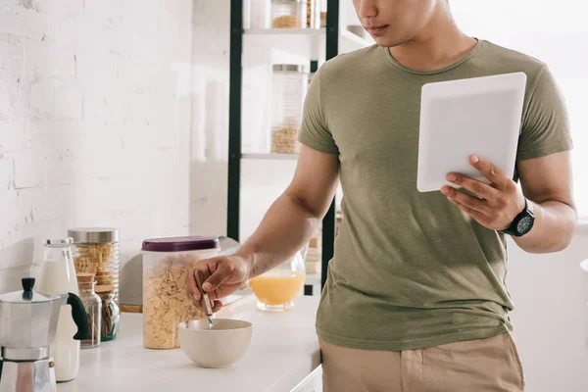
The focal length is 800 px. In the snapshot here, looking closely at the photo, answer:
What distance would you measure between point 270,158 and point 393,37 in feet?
3.97

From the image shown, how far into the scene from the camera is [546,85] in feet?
4.53

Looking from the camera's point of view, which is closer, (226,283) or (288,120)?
(226,283)

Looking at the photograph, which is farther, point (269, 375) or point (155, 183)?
point (155, 183)

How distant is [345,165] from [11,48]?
690 millimetres

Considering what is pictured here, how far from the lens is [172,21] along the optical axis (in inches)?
90.8

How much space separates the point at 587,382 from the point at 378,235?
222 cm

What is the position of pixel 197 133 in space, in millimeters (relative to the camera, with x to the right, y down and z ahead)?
(-299, -193, 2477)

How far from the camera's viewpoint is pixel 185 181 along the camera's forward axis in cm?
241

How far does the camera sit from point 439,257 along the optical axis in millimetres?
1401

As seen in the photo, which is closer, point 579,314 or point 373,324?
point 373,324

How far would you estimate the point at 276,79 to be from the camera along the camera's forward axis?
2.54 meters

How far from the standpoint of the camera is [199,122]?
249 cm

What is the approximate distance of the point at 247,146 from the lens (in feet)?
9.13

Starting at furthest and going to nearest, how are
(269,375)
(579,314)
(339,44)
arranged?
1. (579,314)
2. (339,44)
3. (269,375)

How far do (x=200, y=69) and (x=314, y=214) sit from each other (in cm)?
100

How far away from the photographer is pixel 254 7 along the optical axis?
2.61 meters

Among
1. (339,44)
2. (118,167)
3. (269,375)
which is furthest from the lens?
(339,44)

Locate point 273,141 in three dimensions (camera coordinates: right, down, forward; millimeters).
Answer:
(-65, -176, 2588)

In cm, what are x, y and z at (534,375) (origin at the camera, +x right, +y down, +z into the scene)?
(100, 75, 333)

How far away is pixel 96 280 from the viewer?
1.68 meters

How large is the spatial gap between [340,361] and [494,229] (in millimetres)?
377

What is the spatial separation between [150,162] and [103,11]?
1.46 ft
